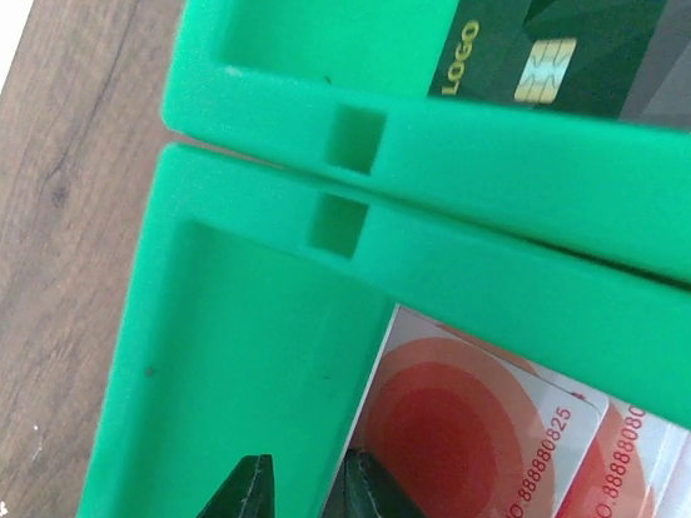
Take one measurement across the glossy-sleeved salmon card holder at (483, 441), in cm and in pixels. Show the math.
Real span: about 4.3 cm
Edges: (362, 411), (564, 498)
Apparent span = sqrt((564 - 362)^2 + (498 - 411)^2) = 220 px
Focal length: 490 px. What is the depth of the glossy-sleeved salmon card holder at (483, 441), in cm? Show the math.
Depth = focal length * real span / apparent span = 490 * 4.3 / 220 = 9.6 cm
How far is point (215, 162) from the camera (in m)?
0.068
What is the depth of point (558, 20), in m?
0.088
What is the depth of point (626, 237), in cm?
4.0
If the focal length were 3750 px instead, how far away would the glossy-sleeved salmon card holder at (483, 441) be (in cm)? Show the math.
Depth = focal length * real span / apparent span = 3750 * 4.3 / 220 = 73.3 cm
